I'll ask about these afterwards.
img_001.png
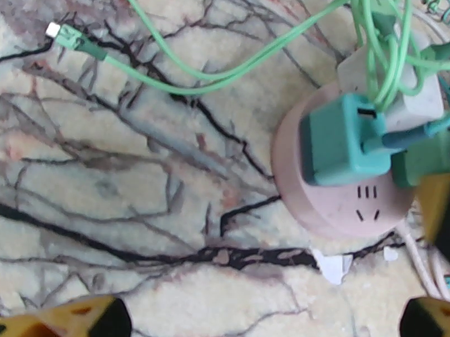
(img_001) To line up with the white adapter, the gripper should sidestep right.
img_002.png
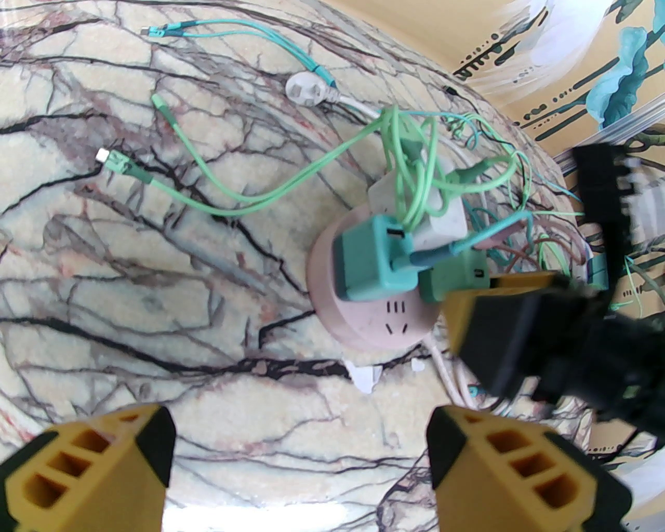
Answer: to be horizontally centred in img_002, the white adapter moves left.
